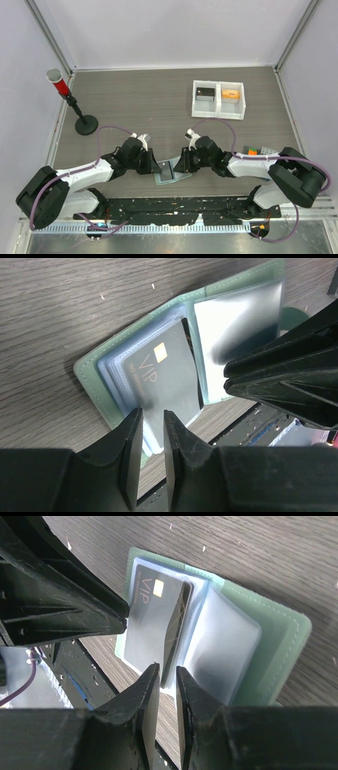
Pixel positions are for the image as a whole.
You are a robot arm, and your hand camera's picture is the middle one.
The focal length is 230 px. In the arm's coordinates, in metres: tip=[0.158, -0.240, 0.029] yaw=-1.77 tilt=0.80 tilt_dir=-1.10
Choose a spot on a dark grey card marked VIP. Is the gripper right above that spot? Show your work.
Dark grey card marked VIP: at (169, 385)
Going straight down, the gripper lands at: (147, 411)
Error right in the picture ≈ 0.020 m
Error up in the picture ≈ 0.014 m
Picture right, in the arm's axes = (cos(yaw), sin(yaw)) = (cos(-1.77), sin(-1.77)) = (-0.198, -0.980)
Picture up, in the arm's axes = (-sin(yaw), cos(yaw)) = (0.980, -0.198)
Move = error right × picture right + error up × picture up = 0.020 × (-0.198, -0.980) + 0.014 × (0.980, -0.198) = (0.010, -0.022) m
Goal = tip + move = (0.158, -0.240) + (0.010, -0.022) = (0.168, -0.262) m
Length of the move = √(0.010² + (-0.022)²) = 0.024 m
Lined up (within 0.02 m)? 0.024 ≥ 0.02, so no
